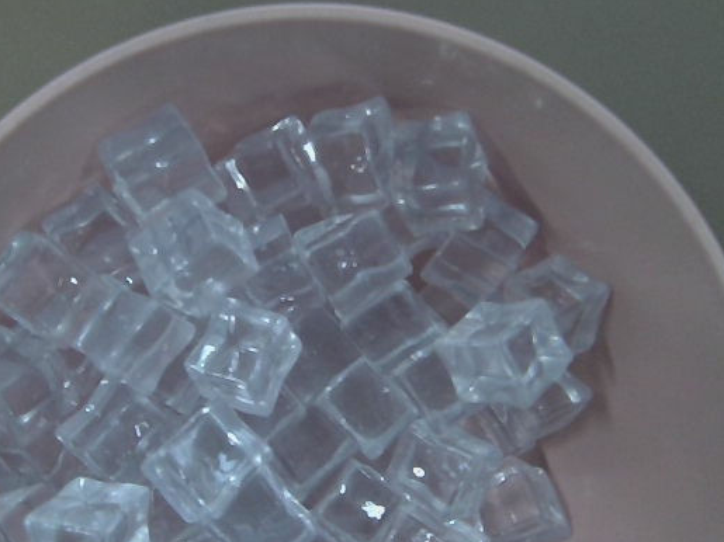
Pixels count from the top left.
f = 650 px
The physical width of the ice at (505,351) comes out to 1.2 inches.
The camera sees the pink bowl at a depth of 7.0 inches.
